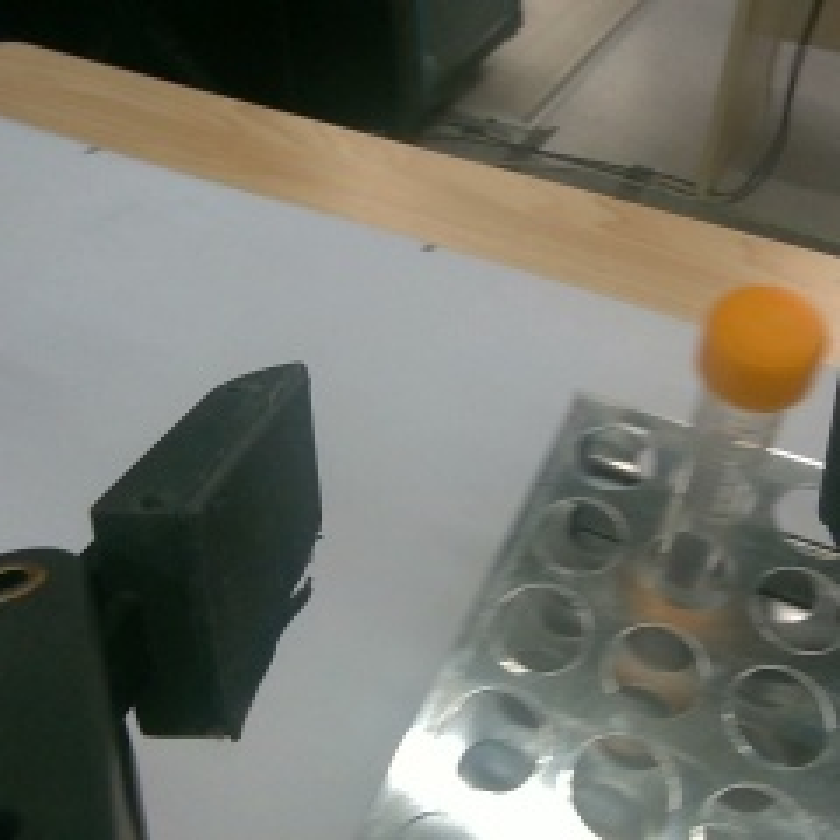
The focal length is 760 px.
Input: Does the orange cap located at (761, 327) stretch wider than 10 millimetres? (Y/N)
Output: Y
